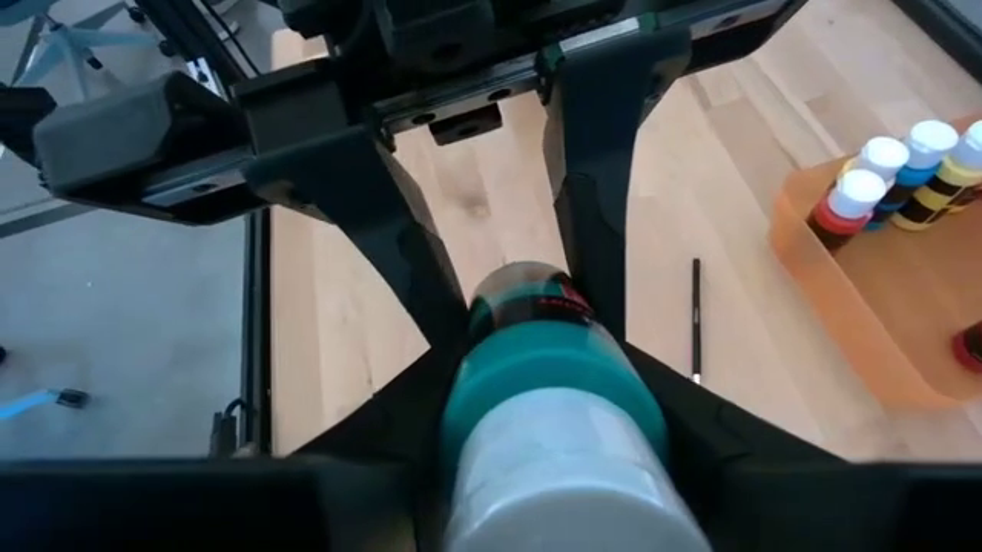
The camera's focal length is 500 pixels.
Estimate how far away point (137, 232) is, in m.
1.725
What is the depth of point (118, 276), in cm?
164.3
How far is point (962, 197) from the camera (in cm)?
37.6
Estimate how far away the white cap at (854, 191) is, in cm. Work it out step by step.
Real span: about 2.8 cm
Edges: (838, 178), (872, 207)
Span in the image = sqrt((872 - 838)^2 + (207 - 178)^2) = 45 px
Depth = focal length * real span / span in the image = 500 * 2.8 / 45 = 31.1 cm
